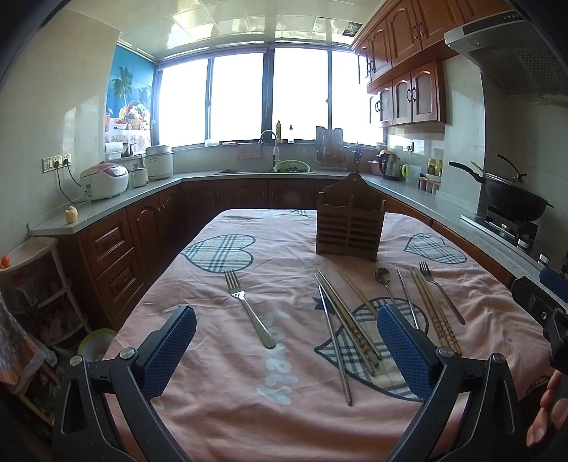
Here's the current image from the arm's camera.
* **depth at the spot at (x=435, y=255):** 50.2 cm
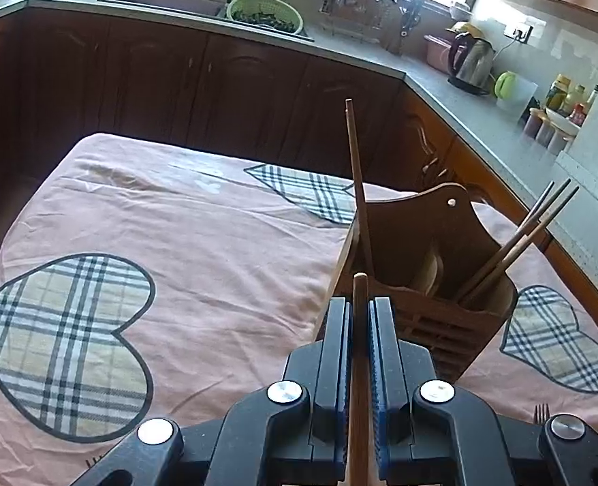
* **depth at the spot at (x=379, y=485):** 31.9 cm
